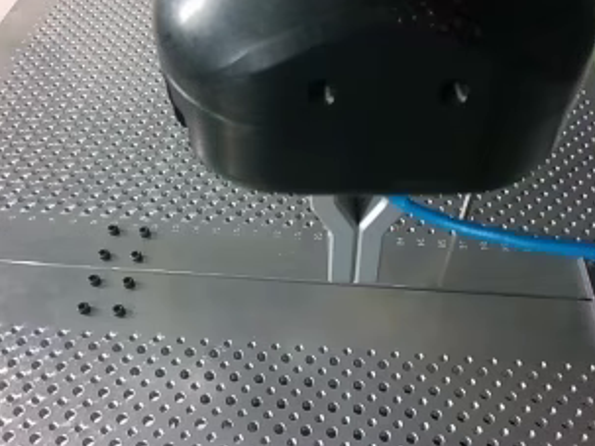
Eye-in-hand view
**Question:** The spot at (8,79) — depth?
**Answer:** It's 0.75 m away.

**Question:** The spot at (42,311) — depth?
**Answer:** It's 0.52 m away.

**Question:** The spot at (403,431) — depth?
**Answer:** It's 0.45 m away.

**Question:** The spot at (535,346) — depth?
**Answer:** It's 0.50 m away.

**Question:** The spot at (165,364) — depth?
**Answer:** It's 0.49 m away.

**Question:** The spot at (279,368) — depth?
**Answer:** It's 0.48 m away.

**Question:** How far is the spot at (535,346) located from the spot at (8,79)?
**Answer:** Around 0.67 m, point to point.

